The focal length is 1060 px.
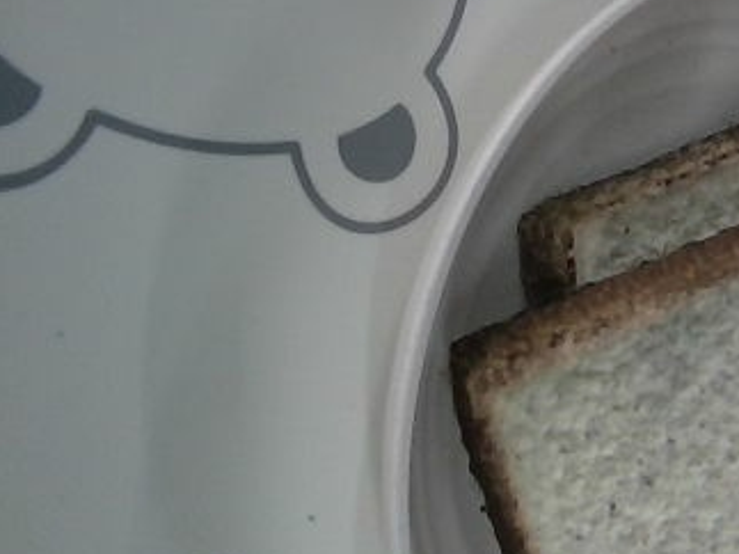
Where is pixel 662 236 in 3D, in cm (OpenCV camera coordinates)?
(6.0, -0.8, 21.5)

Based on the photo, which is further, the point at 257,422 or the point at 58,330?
the point at 257,422

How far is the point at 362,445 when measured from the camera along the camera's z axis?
0.206 m

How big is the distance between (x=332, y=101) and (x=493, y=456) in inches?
2.79

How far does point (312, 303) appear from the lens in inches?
7.75

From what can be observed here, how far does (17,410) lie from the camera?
173 mm

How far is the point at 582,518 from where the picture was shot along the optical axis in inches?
7.78

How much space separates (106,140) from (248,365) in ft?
0.153

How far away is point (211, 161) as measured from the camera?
183 millimetres

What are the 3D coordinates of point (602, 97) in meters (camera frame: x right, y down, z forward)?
(0.051, -0.039, 0.226)

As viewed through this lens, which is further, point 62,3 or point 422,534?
point 422,534

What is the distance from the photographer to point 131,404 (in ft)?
0.597

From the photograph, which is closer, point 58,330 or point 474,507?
point 58,330

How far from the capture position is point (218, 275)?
0.187m

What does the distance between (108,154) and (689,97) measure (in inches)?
5.28

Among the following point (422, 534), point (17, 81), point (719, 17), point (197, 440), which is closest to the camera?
point (17, 81)

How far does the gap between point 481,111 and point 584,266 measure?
37mm

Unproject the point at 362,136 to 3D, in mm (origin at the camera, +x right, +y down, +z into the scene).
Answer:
(-1, -26, 198)

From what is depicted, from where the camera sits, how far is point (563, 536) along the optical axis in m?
0.197

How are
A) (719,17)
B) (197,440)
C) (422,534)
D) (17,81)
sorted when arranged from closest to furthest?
1. (17,81)
2. (197,440)
3. (422,534)
4. (719,17)

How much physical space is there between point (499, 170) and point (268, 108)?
0.053 m

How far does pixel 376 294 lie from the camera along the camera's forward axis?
8.01 inches
